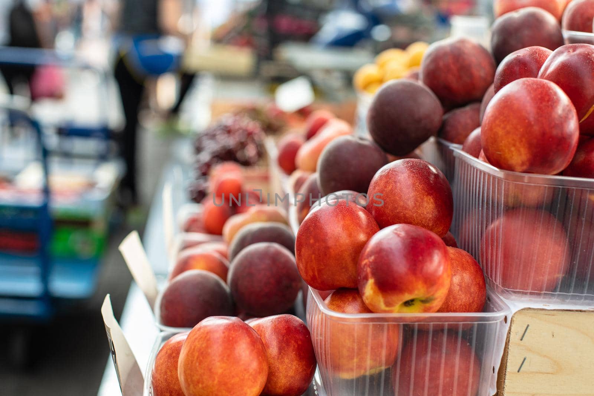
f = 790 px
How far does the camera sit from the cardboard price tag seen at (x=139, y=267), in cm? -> 75.8 cm
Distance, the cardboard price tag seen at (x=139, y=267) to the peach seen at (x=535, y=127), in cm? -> 39.7 cm
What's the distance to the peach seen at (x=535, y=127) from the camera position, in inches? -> 21.6 in
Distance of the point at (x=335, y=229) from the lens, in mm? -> 588 mm
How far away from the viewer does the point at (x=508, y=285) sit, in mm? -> 585 mm
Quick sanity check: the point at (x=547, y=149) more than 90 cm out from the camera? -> no
